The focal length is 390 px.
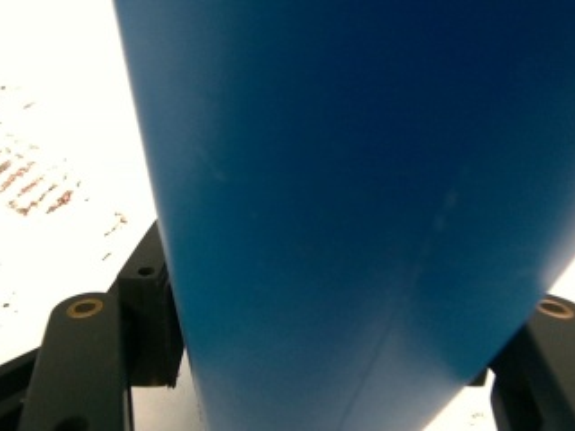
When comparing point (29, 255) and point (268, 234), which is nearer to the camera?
point (268, 234)

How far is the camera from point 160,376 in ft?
0.262

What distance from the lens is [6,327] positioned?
0.457 feet

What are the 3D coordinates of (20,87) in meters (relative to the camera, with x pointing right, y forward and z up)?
(-0.179, 0.246, 0.086)

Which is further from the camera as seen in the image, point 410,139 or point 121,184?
point 121,184

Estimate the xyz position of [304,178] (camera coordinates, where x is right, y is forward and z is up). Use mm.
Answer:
(2, 38, 4)

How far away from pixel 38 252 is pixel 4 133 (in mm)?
98

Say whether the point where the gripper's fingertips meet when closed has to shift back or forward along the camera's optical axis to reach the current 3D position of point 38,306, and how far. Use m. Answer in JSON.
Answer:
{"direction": "forward", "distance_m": 0.034}

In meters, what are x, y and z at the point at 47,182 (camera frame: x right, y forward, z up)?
(-0.124, 0.191, 0.017)

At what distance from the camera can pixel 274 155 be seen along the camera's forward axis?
0.120ft

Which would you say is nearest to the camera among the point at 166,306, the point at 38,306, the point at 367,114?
the point at 367,114

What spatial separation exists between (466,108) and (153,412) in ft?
0.433

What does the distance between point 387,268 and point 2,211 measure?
0.198 m

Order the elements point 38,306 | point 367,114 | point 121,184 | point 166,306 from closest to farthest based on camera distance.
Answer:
1. point 367,114
2. point 166,306
3. point 38,306
4. point 121,184

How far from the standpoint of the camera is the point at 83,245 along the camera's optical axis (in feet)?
0.549

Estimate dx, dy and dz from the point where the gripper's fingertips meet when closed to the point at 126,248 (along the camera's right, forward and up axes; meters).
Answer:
(-0.071, 0.056, -0.008)

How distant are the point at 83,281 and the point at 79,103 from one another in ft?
0.454

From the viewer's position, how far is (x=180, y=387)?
125 mm

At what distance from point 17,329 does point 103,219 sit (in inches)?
2.31

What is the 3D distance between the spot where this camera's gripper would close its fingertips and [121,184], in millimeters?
120

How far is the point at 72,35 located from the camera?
300 millimetres

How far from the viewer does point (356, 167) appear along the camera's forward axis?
0.122 ft

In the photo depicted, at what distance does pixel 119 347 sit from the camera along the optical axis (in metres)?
0.060

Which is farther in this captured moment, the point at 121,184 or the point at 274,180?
the point at 121,184

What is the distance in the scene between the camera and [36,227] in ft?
0.563

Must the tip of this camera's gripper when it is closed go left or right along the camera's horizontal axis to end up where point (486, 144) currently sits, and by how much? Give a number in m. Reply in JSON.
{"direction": "right", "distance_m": 0.018}

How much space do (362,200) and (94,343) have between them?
49 millimetres
